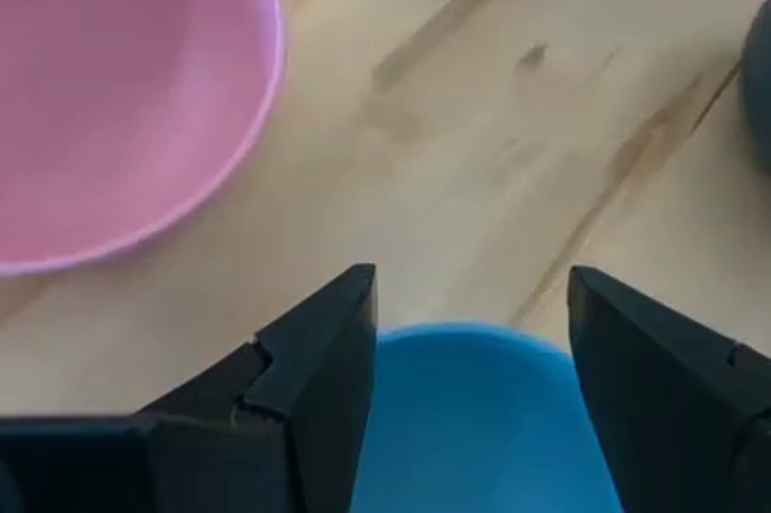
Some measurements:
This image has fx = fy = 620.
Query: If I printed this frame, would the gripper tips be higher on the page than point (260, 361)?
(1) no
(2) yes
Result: (2) yes
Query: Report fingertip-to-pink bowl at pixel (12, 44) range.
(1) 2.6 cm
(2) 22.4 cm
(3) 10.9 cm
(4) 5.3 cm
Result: (2) 22.4 cm
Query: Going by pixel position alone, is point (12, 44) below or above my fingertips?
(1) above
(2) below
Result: (1) above
